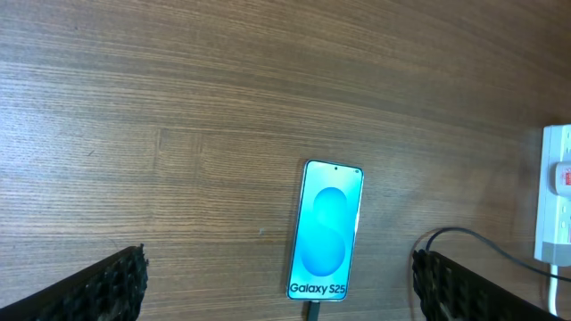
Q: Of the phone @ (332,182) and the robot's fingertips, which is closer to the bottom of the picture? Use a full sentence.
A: The robot's fingertips are closer to the bottom edge than the phone @ (332,182).
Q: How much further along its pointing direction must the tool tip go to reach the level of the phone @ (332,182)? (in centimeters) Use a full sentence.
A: The fingertips would draw level with the phone @ (332,182) after a forward move of 19.7cm.
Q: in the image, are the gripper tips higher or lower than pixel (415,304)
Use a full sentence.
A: In the image, the gripper tips appear higher than pixel (415,304).
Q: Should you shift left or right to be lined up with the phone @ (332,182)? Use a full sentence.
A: Aligning the TCP with the phone @ (332,182) requires a shift to the right.
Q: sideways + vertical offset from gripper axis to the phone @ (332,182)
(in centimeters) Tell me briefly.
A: It's 5.0cm to the right and 8.4cm down.
